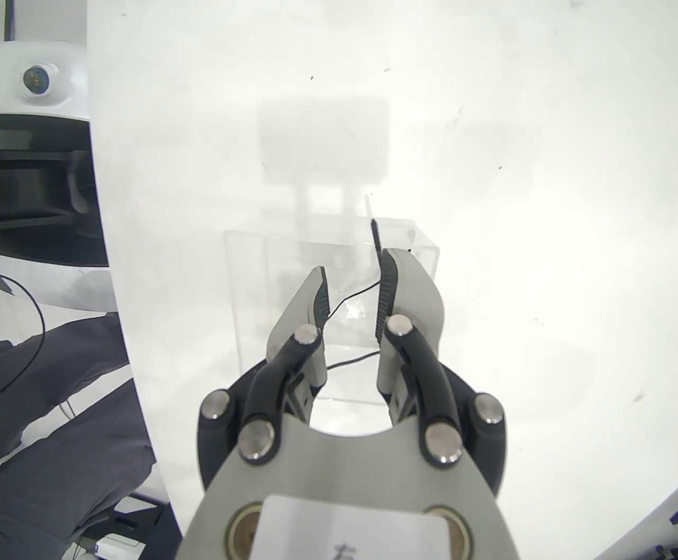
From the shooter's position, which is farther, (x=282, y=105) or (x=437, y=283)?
(x=437, y=283)

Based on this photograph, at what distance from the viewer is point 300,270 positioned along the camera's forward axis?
0.153 m

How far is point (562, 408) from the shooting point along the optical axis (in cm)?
18.5

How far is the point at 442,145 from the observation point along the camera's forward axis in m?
0.126

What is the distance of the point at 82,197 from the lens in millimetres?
538

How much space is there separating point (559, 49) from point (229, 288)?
21.5 centimetres

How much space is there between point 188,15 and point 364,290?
168mm

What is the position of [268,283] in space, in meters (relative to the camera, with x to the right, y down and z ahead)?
(-0.048, 0.009, 0.157)

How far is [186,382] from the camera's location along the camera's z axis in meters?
0.190

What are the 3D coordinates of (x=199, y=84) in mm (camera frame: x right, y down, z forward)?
(-75, -93, 119)

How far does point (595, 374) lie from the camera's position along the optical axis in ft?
0.567

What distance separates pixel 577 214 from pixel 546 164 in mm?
35

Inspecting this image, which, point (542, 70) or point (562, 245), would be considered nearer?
point (542, 70)

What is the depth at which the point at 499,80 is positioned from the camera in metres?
0.115

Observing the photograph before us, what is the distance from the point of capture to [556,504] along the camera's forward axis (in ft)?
0.774

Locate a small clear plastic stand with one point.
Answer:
(248, 298)

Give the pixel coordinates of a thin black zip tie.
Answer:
(350, 297)

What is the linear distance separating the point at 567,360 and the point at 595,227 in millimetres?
94
